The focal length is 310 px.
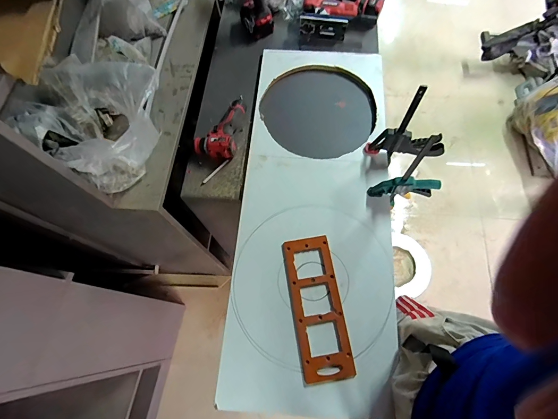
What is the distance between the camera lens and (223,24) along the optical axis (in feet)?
3.560

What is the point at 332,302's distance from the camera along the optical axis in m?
0.716

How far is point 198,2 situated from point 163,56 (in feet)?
0.728

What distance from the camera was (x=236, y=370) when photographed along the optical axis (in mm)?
676

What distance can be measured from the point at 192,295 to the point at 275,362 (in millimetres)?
865

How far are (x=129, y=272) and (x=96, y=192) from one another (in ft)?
2.435

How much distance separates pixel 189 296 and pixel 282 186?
34.68 inches

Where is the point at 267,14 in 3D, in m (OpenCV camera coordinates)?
(-0.036, -0.628, 1.002)

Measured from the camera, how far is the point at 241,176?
0.877 metres

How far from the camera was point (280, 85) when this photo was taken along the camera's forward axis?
0.984m

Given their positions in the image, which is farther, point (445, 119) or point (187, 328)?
point (445, 119)

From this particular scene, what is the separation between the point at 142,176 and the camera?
78.7 centimetres

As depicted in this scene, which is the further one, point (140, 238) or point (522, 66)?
point (522, 66)

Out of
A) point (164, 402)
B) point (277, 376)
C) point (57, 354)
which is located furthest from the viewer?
point (164, 402)

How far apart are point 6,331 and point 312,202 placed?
74.8cm

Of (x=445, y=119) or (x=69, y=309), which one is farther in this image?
(x=445, y=119)

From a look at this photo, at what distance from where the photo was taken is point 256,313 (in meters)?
0.720

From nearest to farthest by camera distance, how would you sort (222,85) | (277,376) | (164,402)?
1. (277,376)
2. (222,85)
3. (164,402)

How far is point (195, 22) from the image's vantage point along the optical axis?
0.979 meters

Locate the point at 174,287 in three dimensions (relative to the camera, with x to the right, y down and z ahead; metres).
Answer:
(-0.485, 0.362, 1.476)

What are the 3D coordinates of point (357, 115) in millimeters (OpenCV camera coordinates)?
(241, -286, 937)

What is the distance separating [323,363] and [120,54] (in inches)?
35.17

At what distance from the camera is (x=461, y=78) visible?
1817mm
